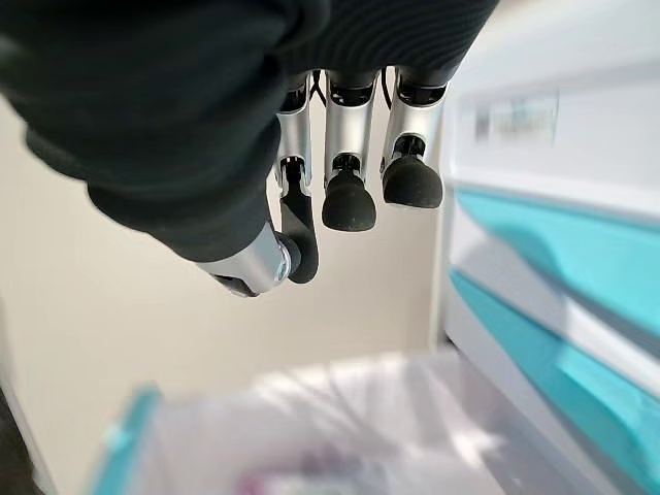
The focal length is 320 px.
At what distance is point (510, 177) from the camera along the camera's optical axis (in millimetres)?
236

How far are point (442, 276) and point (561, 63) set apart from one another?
0.686ft

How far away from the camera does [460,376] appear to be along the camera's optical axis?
1.043ft

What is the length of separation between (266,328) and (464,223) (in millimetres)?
414

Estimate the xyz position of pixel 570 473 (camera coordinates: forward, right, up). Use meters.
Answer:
(0.194, 0.152, -0.139)

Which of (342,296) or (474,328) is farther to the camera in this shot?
(342,296)

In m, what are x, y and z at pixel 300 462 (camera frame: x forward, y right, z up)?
(0.291, -0.022, -0.195)

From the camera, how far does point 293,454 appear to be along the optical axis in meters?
0.296

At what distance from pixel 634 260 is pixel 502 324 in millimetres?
112

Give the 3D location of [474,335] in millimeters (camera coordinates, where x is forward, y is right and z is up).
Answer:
(290, 137, -79)

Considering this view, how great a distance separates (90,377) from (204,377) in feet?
0.648

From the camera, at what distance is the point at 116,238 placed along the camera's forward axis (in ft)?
1.631

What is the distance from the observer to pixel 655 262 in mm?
144

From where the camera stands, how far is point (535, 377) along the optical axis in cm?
21.8

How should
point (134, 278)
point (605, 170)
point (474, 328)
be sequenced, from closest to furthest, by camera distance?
point (605, 170)
point (474, 328)
point (134, 278)

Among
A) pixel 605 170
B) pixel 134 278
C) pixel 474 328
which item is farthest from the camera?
pixel 134 278

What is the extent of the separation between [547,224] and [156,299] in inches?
21.83

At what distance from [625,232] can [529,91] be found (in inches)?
4.51

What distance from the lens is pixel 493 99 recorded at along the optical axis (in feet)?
0.823

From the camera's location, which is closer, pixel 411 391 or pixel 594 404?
pixel 594 404

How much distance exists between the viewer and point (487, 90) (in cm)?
25.8

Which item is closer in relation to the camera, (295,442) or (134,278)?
(295,442)

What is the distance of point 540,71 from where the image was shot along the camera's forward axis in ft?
0.673
